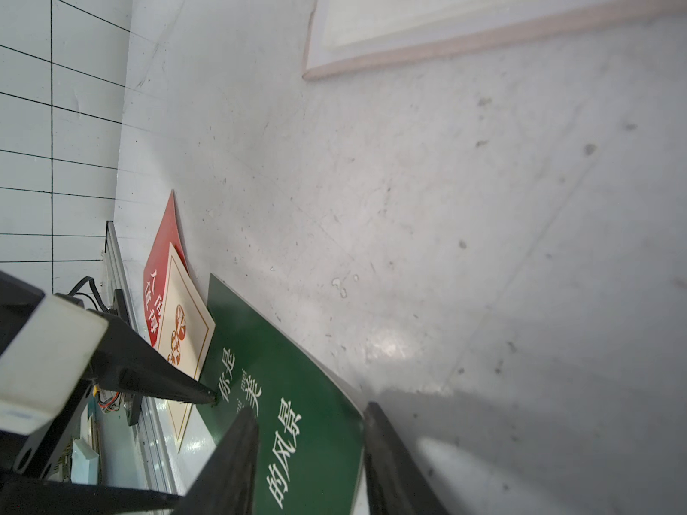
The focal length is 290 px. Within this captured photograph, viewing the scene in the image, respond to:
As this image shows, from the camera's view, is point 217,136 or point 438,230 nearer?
point 438,230

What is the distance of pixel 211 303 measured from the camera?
18.7 centimetres

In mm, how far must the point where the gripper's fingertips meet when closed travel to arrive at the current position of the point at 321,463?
33

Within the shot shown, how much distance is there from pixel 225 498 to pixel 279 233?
9.7cm

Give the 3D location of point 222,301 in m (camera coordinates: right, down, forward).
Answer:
(-0.078, 0.026, 0.176)

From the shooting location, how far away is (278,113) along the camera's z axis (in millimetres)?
137

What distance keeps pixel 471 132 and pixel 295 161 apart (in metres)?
0.07

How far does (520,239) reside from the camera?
0.07 m

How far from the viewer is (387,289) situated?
95mm

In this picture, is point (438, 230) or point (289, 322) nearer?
point (438, 230)

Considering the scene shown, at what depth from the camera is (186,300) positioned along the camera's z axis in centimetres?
21.5

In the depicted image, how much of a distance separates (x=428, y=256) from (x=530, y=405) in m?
0.04

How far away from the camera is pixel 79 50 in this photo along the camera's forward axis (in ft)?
1.34

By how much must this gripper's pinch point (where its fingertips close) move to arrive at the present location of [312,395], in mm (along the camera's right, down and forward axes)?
(-1, 2, 24)

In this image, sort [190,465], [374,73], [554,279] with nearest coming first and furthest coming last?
1. [554,279]
2. [374,73]
3. [190,465]

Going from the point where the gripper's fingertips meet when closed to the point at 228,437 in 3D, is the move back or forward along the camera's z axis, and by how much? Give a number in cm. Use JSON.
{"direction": "back", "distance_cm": 2.0}

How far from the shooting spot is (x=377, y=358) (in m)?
0.10

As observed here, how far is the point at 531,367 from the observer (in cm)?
7.0

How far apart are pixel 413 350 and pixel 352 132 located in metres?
0.07

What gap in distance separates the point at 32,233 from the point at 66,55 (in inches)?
12.00

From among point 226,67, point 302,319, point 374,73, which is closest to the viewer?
point 374,73

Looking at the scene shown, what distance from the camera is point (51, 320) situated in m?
0.08

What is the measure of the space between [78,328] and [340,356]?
0.09 metres

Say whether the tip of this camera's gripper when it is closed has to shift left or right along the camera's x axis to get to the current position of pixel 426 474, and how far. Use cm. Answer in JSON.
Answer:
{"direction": "right", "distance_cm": 3.5}

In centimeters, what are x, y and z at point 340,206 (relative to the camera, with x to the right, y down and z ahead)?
(-0.2, -1.8, 10.9)

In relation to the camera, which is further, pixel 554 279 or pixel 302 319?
pixel 302 319

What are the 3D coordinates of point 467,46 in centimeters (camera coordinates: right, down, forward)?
(3.1, -5.0, 7.9)
